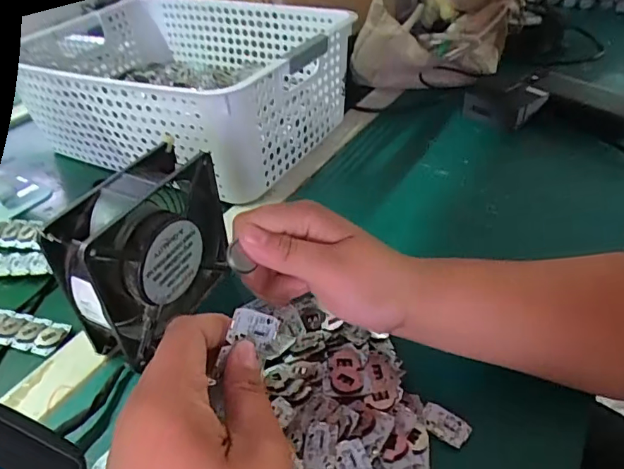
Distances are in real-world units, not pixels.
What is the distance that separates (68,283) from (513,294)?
27.6 cm

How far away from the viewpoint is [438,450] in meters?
0.296

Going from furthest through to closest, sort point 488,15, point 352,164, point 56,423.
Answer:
1. point 488,15
2. point 352,164
3. point 56,423

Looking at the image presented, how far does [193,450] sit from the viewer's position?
169 millimetres

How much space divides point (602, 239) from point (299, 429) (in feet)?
1.249

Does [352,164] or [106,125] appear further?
[352,164]

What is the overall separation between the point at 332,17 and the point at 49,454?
21.06 inches

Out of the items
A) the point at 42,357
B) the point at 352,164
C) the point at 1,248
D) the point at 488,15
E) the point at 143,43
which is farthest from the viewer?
the point at 143,43

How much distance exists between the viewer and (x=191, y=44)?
28.55 inches

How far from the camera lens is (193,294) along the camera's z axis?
0.388 m

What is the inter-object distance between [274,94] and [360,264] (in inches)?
10.51

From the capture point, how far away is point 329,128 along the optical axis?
590mm

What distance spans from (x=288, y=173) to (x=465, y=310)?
11.48 inches

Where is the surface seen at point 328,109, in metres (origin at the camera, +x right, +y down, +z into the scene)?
(0.020, -0.148, 0.582)

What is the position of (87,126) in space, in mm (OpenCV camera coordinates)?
(-245, -118, 534)

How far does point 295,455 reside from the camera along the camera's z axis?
263mm

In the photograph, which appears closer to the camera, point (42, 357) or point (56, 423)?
point (56, 423)

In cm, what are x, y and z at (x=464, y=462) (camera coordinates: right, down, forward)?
(9.1, 13.6, 29.2)

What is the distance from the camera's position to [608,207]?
0.488 m

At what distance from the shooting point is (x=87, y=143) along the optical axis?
56.1cm

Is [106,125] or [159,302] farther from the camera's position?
[106,125]

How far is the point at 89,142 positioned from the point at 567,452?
0.538 meters

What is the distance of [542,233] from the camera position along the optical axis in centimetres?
48.6
